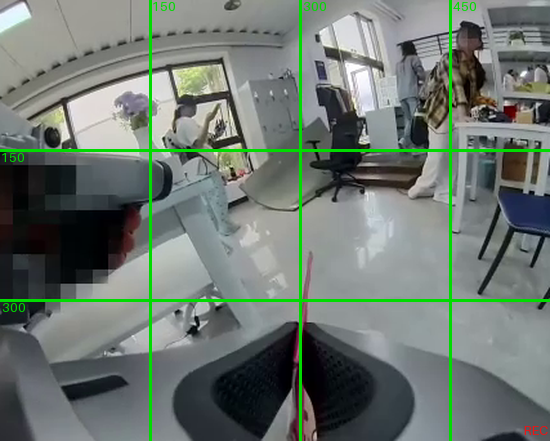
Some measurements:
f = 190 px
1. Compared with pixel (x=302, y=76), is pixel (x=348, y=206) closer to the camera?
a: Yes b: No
a: Yes
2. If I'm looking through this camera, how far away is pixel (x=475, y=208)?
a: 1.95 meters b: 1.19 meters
b: 1.19 meters
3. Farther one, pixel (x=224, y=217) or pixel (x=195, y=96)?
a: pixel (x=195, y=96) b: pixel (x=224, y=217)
a: pixel (x=195, y=96)
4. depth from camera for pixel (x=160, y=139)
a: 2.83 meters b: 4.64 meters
a: 2.83 meters
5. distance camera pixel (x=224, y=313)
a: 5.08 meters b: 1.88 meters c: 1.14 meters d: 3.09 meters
c: 1.14 meters
